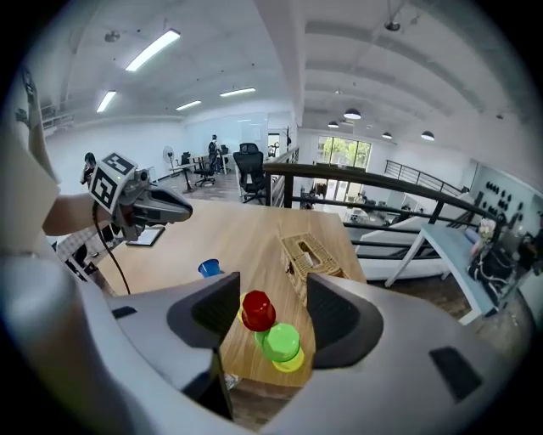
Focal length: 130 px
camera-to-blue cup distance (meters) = 0.37
